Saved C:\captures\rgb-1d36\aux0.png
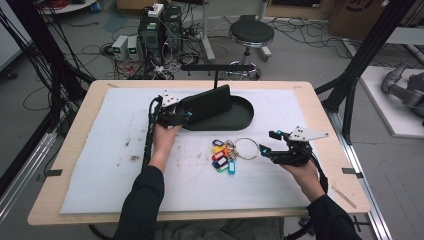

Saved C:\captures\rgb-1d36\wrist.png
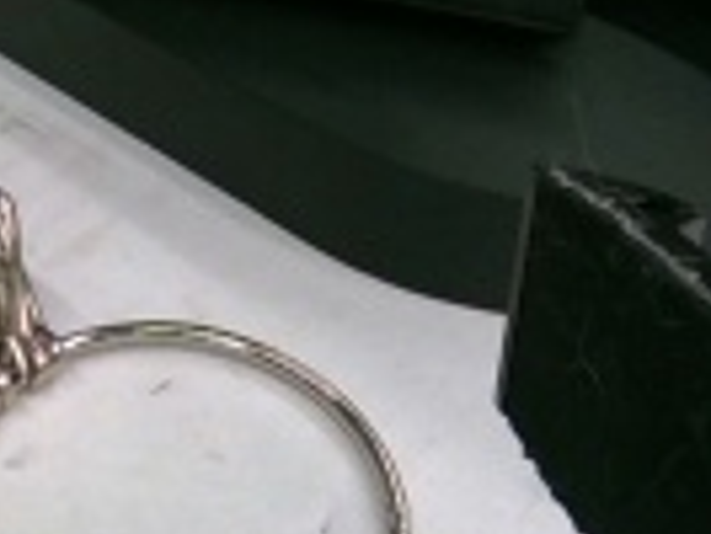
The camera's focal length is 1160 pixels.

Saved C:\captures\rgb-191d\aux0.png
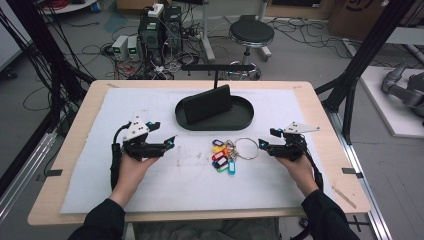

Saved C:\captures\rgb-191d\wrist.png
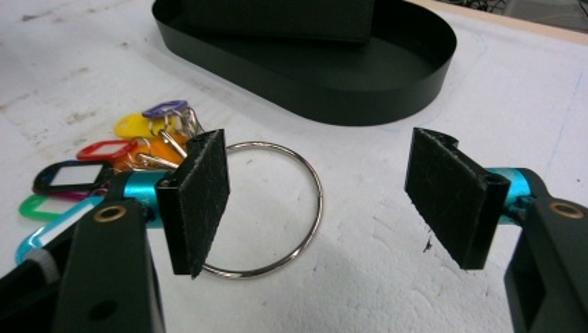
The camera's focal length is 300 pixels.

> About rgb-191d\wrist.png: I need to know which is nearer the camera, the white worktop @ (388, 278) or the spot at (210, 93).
Looks like the white worktop @ (388, 278).
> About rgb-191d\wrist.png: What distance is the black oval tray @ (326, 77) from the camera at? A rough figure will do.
10 inches or so.
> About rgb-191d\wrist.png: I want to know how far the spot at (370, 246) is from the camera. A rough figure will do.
I'd say 6 inches.
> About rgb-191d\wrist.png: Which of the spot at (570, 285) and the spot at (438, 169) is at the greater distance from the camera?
Probably the spot at (438, 169).
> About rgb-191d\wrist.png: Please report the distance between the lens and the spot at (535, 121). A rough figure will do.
8 inches.
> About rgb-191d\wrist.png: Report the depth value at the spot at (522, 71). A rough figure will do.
Roughly 10 inches.
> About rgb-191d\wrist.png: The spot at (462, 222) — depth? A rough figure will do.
It's 3 inches away.
